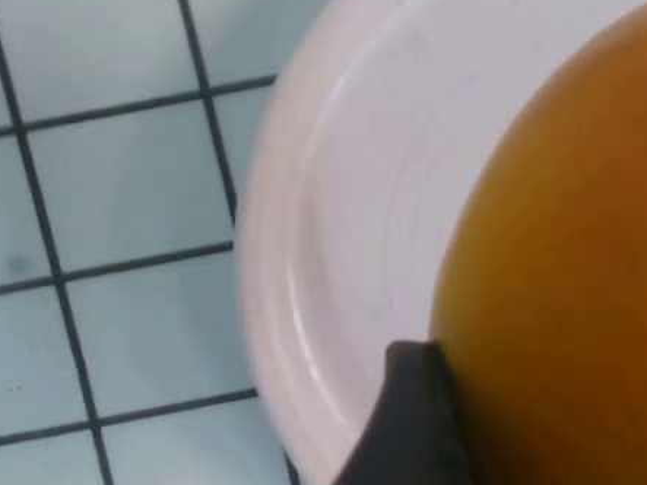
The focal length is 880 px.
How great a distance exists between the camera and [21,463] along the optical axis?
241mm

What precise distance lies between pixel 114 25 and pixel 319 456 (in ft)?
0.405

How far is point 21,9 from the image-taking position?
231 mm

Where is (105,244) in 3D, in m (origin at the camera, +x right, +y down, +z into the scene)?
(-0.057, 0.001, 0.235)

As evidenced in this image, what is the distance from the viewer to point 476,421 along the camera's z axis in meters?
0.090

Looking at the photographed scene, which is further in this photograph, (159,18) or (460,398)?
(159,18)

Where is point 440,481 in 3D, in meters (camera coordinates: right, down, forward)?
(0.010, 0.021, 0.077)

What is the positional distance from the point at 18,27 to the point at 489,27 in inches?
4.73

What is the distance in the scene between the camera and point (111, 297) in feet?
0.776

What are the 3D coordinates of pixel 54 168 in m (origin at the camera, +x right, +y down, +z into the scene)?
(-0.070, -0.019, 0.234)

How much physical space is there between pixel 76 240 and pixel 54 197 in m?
0.012

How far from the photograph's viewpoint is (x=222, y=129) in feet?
0.768

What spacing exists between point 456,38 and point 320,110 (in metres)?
0.039

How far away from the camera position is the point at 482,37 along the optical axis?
22.2 centimetres

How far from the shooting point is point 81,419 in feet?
0.789

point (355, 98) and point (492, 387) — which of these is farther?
point (355, 98)

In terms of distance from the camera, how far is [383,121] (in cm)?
22.5

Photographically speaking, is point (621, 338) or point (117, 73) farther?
point (117, 73)

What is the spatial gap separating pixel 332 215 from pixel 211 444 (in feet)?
0.230

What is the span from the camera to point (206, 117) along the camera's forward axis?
0.233 m

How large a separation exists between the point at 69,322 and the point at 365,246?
82 millimetres
